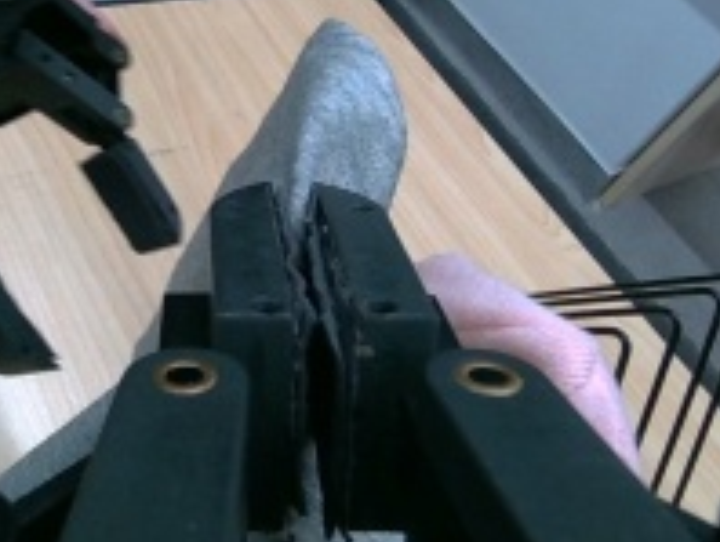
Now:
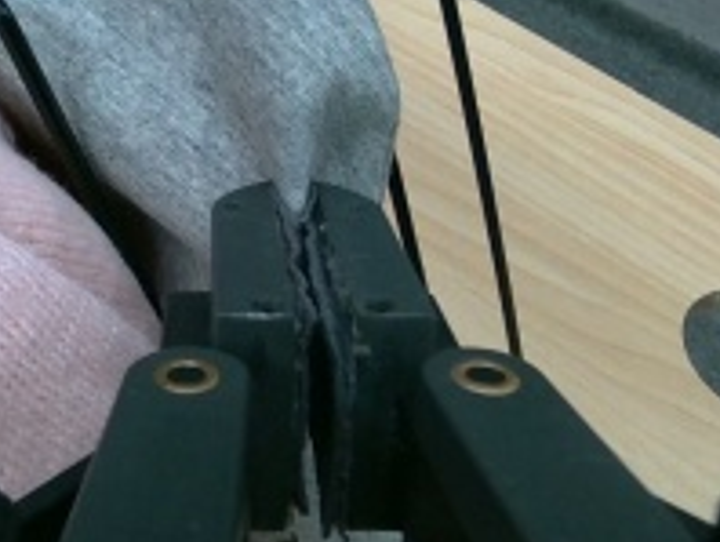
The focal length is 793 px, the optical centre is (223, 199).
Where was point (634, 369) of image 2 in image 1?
out of view
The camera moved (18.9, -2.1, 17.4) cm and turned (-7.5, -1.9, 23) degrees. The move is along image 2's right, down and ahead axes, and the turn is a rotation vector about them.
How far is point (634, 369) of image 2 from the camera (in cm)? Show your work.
Match in image 1: out of view, so can't triangulate
Estimated depth ≈ 27.0 cm
